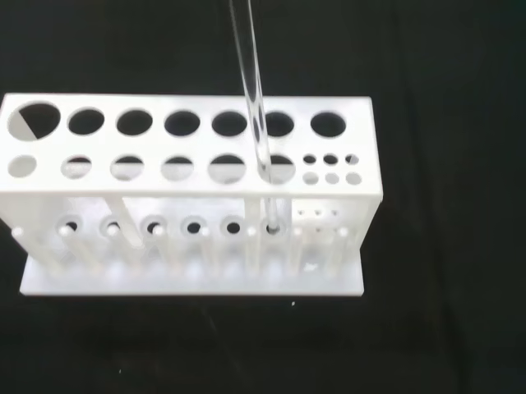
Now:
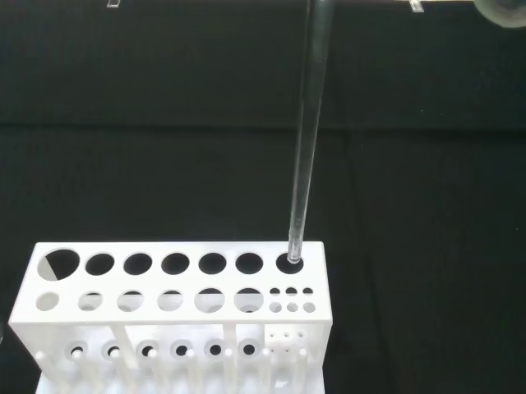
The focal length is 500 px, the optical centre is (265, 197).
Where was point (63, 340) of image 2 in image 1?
[51, 213]
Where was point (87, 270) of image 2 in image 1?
[70, 129]
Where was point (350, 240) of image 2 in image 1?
[394, 103]
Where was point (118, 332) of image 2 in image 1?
[115, 206]
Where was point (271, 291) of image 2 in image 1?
[305, 159]
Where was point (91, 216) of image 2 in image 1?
[78, 69]
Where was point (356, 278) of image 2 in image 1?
[400, 148]
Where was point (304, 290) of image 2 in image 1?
[347, 158]
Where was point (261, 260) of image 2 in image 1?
[292, 120]
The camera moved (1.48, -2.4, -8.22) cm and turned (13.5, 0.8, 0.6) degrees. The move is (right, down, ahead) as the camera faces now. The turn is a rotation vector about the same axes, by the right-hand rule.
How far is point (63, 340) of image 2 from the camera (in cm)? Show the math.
Same point in image 1: (51, 213)
Lens distortion: small
Without the rotation = (51, 213) rotated by (-13.5, -0.8, -0.6) degrees = (35, 337)
Shift in x = 35 - 63 = -28 px
Pixels from centre = 35 - 265 = -230 px
Depth = (focal length * move right - pixels from centre * move ahead) / shift = (500 * 1.48 - (-230) * (-8.22)) / (-28) = (740 - 1890.6) / (-28) = -1150.6 / (-28) = 41.1 cm
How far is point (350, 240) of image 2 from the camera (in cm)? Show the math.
Same point in image 1: (394, 103)
Lens distortion: small
Without the rotation = (394, 103) rotated by (-13.5, -0.8, -0.6) degrees = (384, 221)
Shift in x = 384 - 350 = 34 px
Pixels from centre = 384 - 265 = 119 px
Depth = (focal length * move right - pixels from centre * move ahead) / shift = (500 * 1.48 - 119 * (-8.22)) / 34 = (740 - (-978.18)) / 34 = 1718.18 / 34 = 50.5 cm
